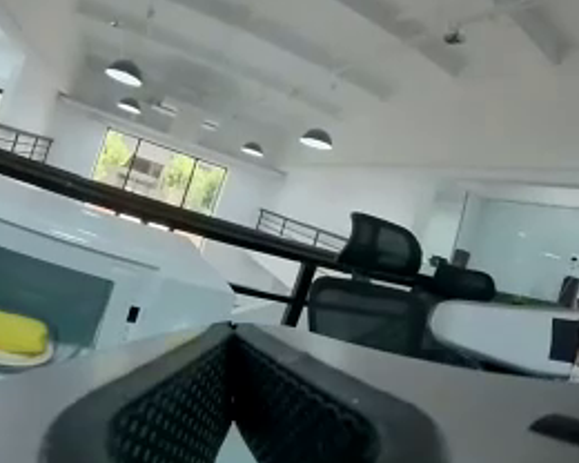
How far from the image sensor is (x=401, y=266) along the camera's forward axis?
1.15m

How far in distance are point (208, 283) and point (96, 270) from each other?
0.13 metres

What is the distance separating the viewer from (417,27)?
375.4 cm

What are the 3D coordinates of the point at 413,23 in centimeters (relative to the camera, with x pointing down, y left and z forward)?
(-254.8, -165.3, 369.6)

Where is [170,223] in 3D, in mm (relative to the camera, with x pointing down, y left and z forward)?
(-18, 382, 1044)

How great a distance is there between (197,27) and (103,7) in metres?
1.59

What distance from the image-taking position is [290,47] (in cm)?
448.7

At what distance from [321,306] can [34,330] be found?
0.74m

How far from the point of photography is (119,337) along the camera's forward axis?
1.198ft

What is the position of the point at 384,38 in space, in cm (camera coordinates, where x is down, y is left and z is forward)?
(-251.5, -134.5, 402.5)

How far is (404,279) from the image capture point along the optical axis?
1.17 metres

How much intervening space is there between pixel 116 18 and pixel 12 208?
565.9 centimetres

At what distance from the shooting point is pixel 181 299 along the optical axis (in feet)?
1.21

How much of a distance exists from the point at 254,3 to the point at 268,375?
15.987 ft

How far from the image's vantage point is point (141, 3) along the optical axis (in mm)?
3871

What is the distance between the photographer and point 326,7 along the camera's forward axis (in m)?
3.65

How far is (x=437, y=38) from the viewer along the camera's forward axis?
12.182 feet
